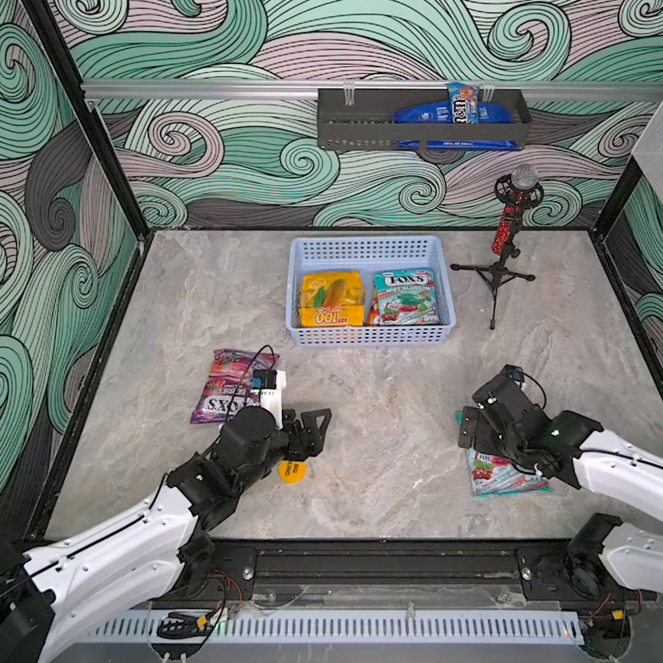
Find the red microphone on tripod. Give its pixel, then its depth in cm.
(522, 187), 96.1 cm
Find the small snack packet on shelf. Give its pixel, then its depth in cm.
(464, 96), 92.9 cm
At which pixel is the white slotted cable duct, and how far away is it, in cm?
(556, 628), 70.7 cm
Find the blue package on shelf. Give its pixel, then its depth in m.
(421, 112), 0.950 m
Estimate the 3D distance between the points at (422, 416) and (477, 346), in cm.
19.7
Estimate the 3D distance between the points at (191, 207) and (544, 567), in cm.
104.4
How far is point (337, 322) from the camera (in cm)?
98.8
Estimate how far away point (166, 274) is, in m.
1.150
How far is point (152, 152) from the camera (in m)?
1.109
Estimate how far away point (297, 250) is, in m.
1.098
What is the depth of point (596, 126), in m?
1.061
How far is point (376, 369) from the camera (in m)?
0.989
